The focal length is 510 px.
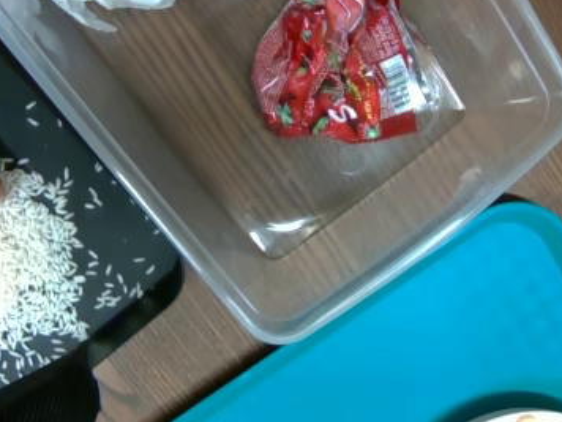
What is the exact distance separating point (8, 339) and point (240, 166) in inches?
6.66

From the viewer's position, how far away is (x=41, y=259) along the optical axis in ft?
1.032

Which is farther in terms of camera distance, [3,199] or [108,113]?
[3,199]

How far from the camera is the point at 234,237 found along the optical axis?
1.034 feet

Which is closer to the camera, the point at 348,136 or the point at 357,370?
the point at 348,136

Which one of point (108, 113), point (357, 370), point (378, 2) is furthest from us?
point (357, 370)

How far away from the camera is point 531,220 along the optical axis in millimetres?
321

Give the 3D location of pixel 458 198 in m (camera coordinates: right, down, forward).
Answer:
(0.084, -0.006, 0.234)

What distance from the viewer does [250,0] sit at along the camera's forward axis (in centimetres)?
30.1

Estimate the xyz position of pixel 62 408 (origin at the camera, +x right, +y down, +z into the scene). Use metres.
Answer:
(-0.036, 0.032, 0.089)

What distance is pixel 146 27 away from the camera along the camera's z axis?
0.987 feet

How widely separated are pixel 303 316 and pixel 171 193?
8.3 centimetres

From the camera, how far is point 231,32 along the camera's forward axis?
0.303m

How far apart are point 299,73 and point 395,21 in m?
0.064

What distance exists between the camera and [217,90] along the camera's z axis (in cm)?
30.8

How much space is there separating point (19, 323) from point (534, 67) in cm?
31.5

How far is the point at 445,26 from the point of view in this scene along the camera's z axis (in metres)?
0.289

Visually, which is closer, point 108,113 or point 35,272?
point 108,113

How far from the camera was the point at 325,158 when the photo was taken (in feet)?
1.040

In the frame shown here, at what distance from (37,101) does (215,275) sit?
157mm

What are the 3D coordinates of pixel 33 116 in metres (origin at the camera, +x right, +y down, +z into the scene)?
(-0.137, -0.053, 0.302)

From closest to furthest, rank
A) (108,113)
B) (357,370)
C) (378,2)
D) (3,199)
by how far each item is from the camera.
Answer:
(108,113)
(378,2)
(3,199)
(357,370)
